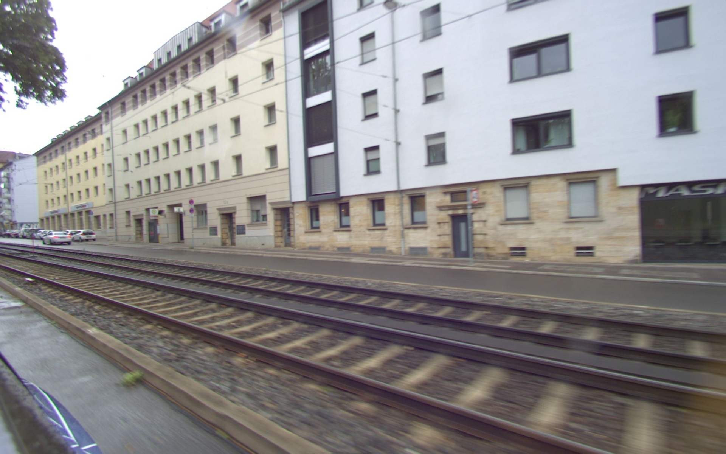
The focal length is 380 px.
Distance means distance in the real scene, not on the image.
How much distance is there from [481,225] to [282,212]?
14414 millimetres

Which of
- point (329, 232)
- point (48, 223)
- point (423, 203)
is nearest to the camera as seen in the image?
point (423, 203)

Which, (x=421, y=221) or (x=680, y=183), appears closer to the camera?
(x=680, y=183)

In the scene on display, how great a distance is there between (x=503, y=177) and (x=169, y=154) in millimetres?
31102

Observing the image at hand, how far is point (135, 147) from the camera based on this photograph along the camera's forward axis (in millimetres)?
40304

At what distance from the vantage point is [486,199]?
17.4m

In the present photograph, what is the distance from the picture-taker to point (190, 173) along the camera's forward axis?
34176mm

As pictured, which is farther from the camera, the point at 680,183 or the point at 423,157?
the point at 423,157

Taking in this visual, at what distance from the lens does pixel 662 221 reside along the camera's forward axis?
66.1 ft

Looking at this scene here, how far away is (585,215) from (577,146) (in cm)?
278

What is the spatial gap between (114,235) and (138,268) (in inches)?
1253

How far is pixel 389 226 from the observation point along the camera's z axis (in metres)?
20.6

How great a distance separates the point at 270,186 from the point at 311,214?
398 cm

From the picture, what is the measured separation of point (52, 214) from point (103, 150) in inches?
1055

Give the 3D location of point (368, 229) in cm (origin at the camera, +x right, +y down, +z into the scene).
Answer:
(61, 19, 2161)

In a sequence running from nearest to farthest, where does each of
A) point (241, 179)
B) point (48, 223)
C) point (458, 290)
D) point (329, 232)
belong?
point (458, 290), point (329, 232), point (241, 179), point (48, 223)

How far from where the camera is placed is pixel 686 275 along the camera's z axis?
460 inches

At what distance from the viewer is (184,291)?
1057 cm

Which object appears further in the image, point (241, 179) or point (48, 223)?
point (48, 223)

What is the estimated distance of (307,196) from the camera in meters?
24.0

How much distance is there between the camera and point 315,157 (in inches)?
933

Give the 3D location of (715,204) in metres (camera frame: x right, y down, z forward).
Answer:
(17.08, -0.98, 18.02)

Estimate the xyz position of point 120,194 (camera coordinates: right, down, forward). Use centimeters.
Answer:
(-2711, -348, 4308)
